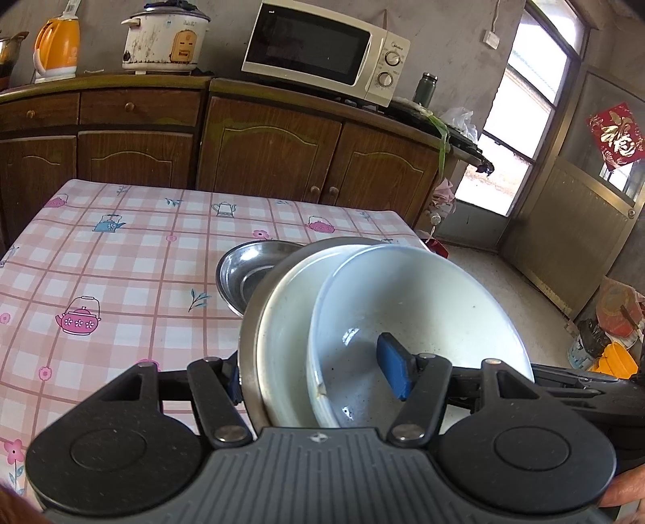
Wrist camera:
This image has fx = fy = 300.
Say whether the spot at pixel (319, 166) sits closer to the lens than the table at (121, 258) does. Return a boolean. false
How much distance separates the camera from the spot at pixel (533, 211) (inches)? 73.8 in
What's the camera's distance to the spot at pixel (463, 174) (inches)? 59.7 in
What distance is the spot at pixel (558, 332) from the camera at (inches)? 60.1 in
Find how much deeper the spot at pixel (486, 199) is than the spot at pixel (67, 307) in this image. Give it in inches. 65.0 in
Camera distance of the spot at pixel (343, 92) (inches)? 30.2 in
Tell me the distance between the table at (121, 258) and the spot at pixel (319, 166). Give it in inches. 23.7 in
